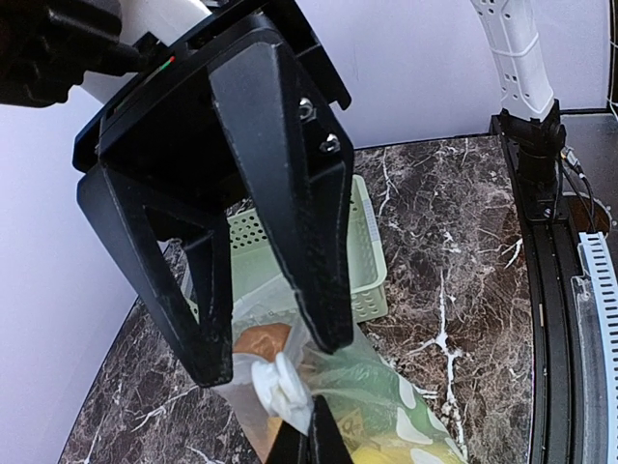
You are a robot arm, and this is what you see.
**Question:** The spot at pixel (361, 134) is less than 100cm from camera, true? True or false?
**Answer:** True

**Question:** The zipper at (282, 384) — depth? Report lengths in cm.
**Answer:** 7.9cm

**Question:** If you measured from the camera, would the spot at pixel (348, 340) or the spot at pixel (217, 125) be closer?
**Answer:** The spot at pixel (348, 340)

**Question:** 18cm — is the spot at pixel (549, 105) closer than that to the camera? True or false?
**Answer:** False

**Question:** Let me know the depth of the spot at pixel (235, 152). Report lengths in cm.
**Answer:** 7.7cm

